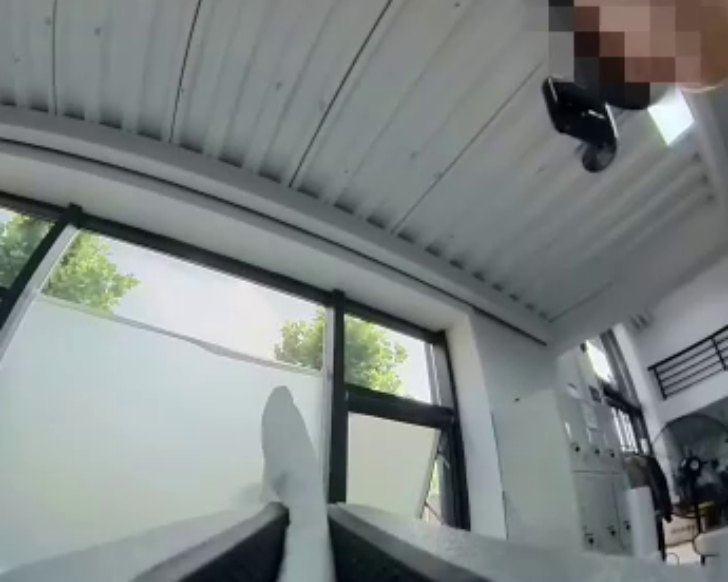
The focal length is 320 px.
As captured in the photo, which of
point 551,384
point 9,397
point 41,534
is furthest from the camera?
point 551,384

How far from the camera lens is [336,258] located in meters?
1.882

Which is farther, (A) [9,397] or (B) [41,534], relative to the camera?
(A) [9,397]

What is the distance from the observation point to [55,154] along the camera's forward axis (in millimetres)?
1190

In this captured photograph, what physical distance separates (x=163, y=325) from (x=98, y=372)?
39.3 centimetres

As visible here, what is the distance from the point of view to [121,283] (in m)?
1.354

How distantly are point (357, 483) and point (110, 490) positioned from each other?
1.206 m

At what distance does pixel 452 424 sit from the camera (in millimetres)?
1997

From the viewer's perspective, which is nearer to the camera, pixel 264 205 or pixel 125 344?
pixel 125 344

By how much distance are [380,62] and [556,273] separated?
2.031 m

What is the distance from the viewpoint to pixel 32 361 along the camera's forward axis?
893 mm

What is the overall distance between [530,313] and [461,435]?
1.445 m

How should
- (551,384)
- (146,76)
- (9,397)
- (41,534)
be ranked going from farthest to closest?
1. (551,384)
2. (146,76)
3. (9,397)
4. (41,534)

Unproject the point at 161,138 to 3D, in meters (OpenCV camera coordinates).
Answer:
(-1.066, -0.897, 1.496)

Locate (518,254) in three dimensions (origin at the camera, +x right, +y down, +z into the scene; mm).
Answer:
(1139, -292, 2348)

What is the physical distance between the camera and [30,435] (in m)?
0.741

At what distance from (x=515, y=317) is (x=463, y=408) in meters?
0.999

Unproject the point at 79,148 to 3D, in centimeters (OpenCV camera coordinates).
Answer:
(-142.6, -83.0, 123.3)

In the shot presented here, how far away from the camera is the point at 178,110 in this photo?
1409 mm

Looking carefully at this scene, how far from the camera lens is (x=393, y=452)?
5.772ft

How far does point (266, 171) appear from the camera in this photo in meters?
1.757

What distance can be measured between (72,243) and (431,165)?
6.669 ft
